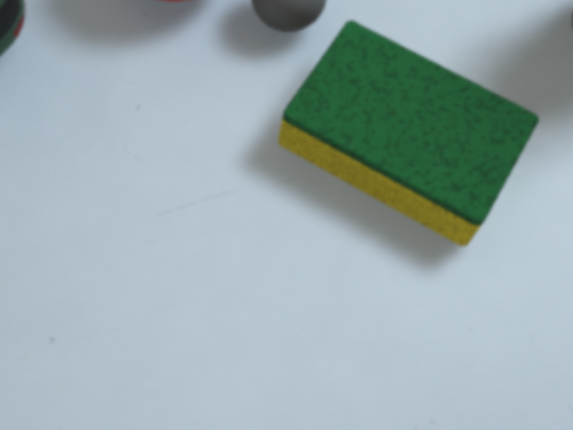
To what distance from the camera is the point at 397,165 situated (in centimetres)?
45.4

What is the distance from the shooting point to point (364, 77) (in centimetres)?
47.5

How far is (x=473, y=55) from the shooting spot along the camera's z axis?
1.730 ft

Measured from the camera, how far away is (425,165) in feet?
1.494

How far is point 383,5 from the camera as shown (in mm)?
537

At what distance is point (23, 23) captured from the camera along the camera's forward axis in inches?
19.57

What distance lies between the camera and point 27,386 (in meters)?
0.419
